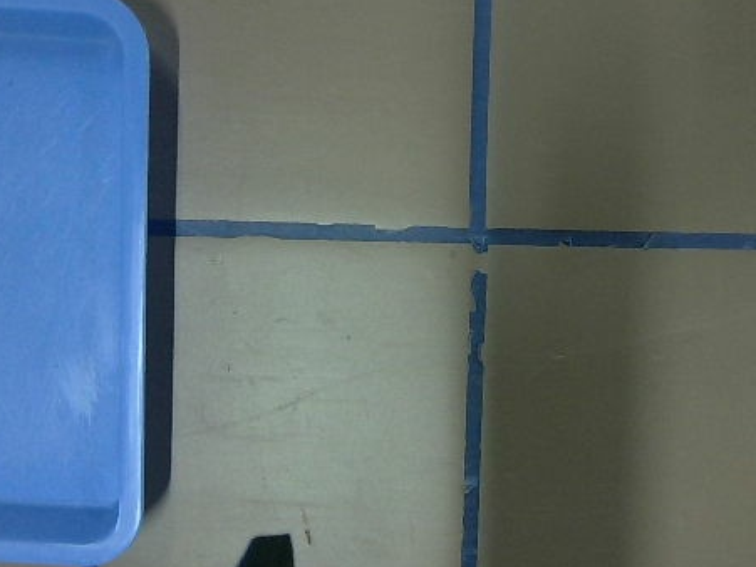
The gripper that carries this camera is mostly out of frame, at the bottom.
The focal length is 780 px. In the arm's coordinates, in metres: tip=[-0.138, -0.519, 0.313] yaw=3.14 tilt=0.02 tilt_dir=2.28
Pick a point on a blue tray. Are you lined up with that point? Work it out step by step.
Blue tray: pixel (34, 67)
Going straight down, the gripper lands at: (478, 298)
Error right in the image ≈ -0.256 m
Error up in the image ≈ 0.140 m
Image right, in the arm's axes = (cos(yaw), sin(yaw)) = (cos(3.14), sin(3.14)) = (-1.000, 0.002)
Image up, in the arm's axes = (-sin(yaw), cos(yaw)) = (-0.002, -1.000)
Move = error right × image right + error up × image up = -0.256 × (-1.000, 0.002) + 0.140 × (-0.002, -1.000) = (0.256, -0.141) m
Target = tip + move = (-0.138, -0.519) + (0.256, -0.141) = (0.118, -0.660) m
Distance to move = √(0.256² + (-0.141)²) = 0.292 m
Lined up (within 0.02 m)? 0.292 ≥ 0.02, so no
